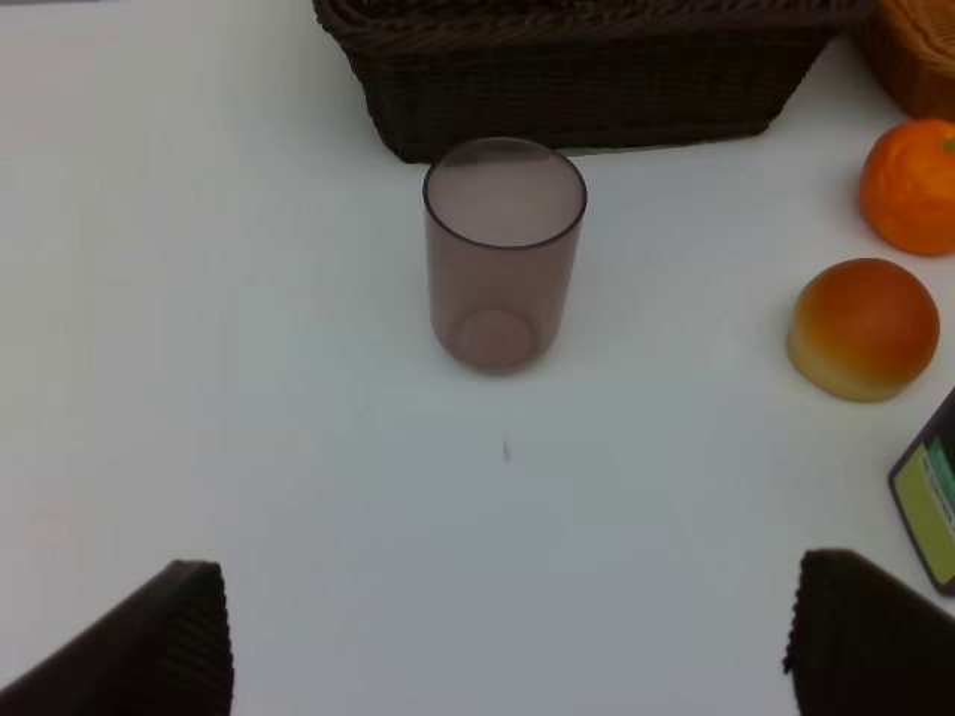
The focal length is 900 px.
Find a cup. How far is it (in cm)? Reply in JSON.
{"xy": [505, 200], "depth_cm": 39.9}
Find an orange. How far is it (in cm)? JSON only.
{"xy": [906, 193], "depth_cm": 47.2}
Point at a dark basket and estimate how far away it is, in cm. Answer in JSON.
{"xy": [555, 73], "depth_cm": 47.4}
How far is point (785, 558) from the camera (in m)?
0.383
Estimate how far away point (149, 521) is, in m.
0.380
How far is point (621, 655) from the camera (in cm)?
35.4
